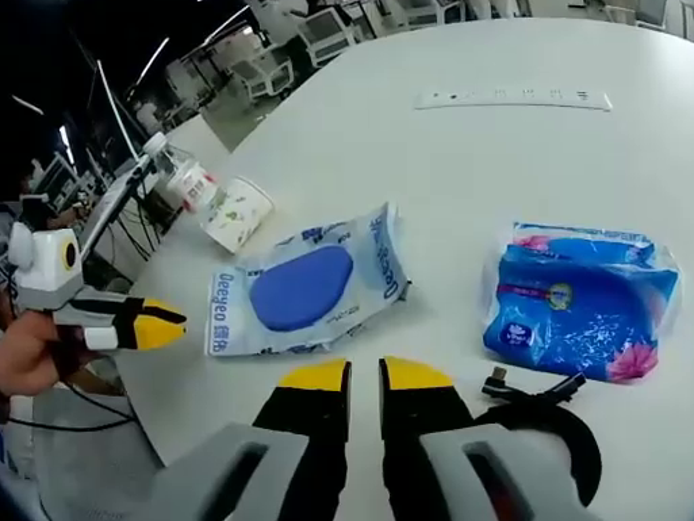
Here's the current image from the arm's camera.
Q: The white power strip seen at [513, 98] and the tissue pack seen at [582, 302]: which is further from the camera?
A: The more distant is the white power strip.
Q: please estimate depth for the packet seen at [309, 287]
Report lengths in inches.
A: Roughly 9.7in.
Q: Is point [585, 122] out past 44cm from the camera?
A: No
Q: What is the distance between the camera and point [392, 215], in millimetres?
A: 239mm, roughly.
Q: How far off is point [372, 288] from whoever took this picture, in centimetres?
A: Depth: 21.5cm.
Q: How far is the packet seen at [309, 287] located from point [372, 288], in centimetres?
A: I get 6.1cm.
